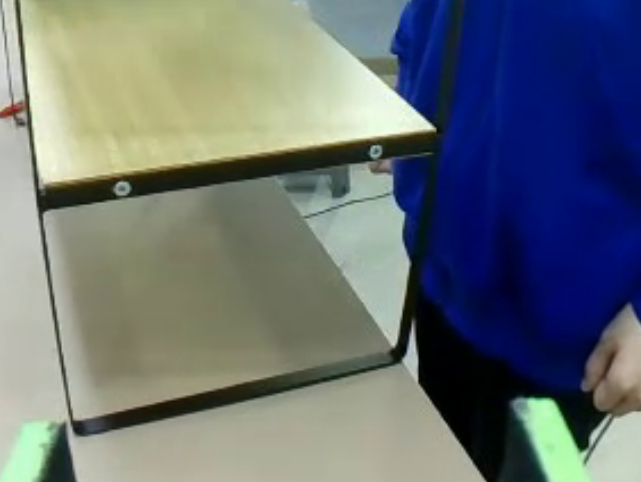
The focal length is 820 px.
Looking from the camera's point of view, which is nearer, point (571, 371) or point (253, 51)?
point (253, 51)

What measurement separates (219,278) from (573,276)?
0.819 ft

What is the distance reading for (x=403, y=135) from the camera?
0.410 metres

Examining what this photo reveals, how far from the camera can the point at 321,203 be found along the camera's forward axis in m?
2.351

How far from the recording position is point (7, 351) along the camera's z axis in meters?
0.486

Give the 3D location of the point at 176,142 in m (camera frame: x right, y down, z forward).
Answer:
(-0.070, -0.048, 0.388)

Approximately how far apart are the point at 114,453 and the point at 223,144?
7.13 inches

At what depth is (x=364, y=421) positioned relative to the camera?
1.526 feet

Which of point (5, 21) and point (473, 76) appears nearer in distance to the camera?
point (473, 76)

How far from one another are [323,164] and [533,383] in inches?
14.73

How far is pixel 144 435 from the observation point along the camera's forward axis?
442 millimetres

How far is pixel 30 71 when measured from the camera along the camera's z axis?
449 millimetres

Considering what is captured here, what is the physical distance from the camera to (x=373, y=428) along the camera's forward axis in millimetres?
462

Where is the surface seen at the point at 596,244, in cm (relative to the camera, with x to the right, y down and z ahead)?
(19.0, 0.4, 54.0)

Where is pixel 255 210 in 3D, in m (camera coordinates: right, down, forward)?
(-0.051, -0.024, 0.646)

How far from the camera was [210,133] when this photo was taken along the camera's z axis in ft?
1.301

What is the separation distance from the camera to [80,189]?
1.164 feet

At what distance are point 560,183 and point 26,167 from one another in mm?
437

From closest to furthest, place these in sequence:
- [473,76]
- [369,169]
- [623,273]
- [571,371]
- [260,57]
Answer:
[260,57]
[623,273]
[473,76]
[571,371]
[369,169]

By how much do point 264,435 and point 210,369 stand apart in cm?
6.4

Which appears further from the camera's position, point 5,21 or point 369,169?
point 369,169

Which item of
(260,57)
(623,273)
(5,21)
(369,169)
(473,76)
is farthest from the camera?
(369,169)

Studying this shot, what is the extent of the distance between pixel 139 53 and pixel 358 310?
22.4 centimetres
